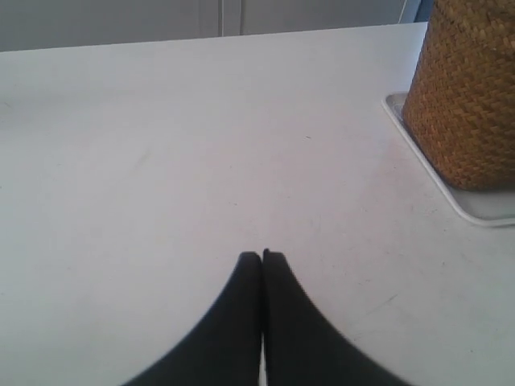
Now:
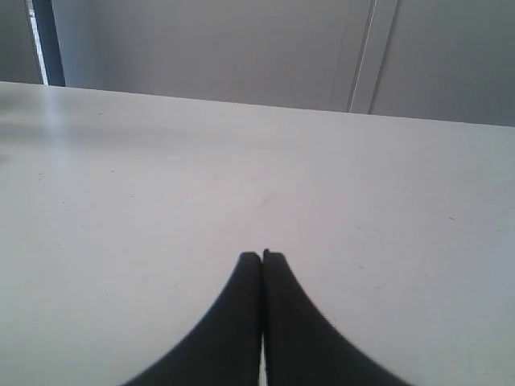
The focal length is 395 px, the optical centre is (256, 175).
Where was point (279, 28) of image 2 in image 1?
out of view
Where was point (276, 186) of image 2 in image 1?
[155, 142]
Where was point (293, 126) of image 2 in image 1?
[164, 66]
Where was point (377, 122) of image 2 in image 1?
[246, 45]
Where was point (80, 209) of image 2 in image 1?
out of view
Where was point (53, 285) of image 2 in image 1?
out of view
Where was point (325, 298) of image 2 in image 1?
[210, 244]
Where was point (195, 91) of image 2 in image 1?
[50, 29]
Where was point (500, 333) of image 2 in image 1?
[344, 235]
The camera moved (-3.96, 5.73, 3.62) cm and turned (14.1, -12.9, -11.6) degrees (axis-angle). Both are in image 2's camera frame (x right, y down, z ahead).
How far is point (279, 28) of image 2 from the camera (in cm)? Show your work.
Match in image 1: out of view, so can't triangulate
Estimated depth ≈ 91.4 cm
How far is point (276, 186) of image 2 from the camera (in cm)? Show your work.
Match in image 1: (155, 142)
Lens distortion: small
Without the rotation = (155, 142) rotated by (-14.1, 12.9, 11.6) degrees = (244, 229)
Disparity in y = 229 - 186 = 43 px
Pixels from centre = 229 - 175 = 54 px
Depth = (focal length × move down - pixels from centre × move ahead) / disparity = (395 × 5.73 - 54 × 3.62) / 43 = (2263.35 - 195.48) / 43 = 2067.87 / 43 = 48.1 cm
